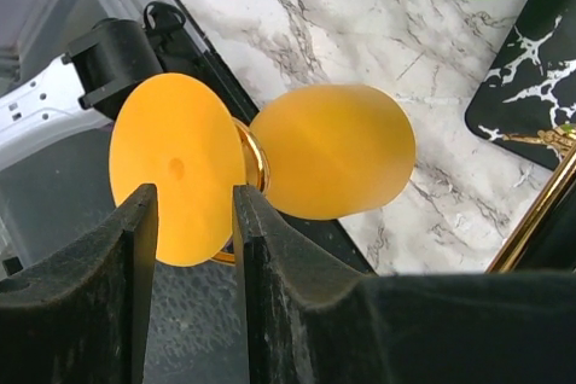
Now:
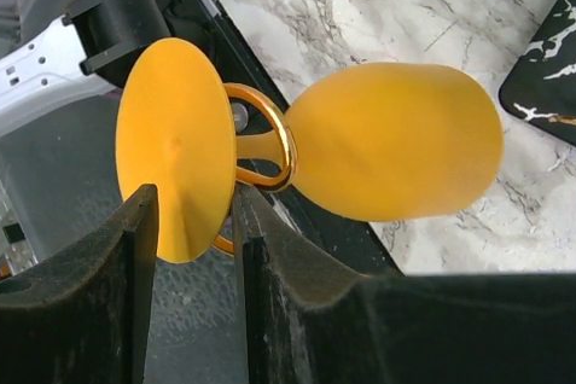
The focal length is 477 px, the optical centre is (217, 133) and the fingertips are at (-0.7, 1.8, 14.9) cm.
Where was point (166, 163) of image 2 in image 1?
[161, 181]
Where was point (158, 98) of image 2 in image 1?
[152, 126]
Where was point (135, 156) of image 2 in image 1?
[130, 178]
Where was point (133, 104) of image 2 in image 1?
[127, 132]
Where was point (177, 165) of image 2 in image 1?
[169, 183]
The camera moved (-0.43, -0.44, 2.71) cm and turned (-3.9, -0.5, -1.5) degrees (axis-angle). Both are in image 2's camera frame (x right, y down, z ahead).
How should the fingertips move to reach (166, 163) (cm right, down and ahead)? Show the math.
In image 1: (161, 181)
Lens distortion: small
Corrected for the turn = (161, 181) rotated by (3.9, 0.5, 1.5) degrees = (165, 147)
Shift in y = 147 - 163 = -16 px
Pixels from centre = 147 - 133 = 14 px
Depth = (focal length × move down - pixels from centre × move ahead) / shift = (477 × (-0.44) - 14 × 2.71) / (-16) = (-209.88 - 37.94) / (-16) = -247.82 / (-16) = 15.5 cm
Right of the camera = (x - centre x) × depth / focal length = (166 - 217) × 15.5 / 477 = -1.7 cm
Down from the camera = (y - centre y) × depth / focal length = (163 - 133) × 15.5 / 477 = 1.0 cm
From the fingertips = (right, down, depth) - fingertips = (-1.7, 1.0, 15.5) - (-0.7, 1.8, 14.9) = (-1.0, -0.8, 0.6) cm
Would the fingertips close on that exact spot? maybe
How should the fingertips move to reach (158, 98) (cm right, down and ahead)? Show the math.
In image 1: (152, 126)
Lens distortion: small
Corrected for the turn = (152, 126) rotated by (3.9, 0.5, 1.5) degrees = (157, 92)
Shift in y = 92 - 98 = -6 px, too small to triangulate
Depth by eye ≈ 16.6 cm
Right of the camera = (x - centre x) × depth / focal length = (158 - 217) × 16.6 / 477 = -2.1 cm
Down from the camera = (y - centre y) × depth / focal length = (98 - 133) × 16.6 / 477 = -1.2 cm
From the fingertips = (right, down, depth) - fingertips = (-2.1, -1.2, 16.6) - (-0.7, 1.8, 14.9) = (-1.4, -3.0, 1.7) cm
Would the fingertips close on that exact spot? no
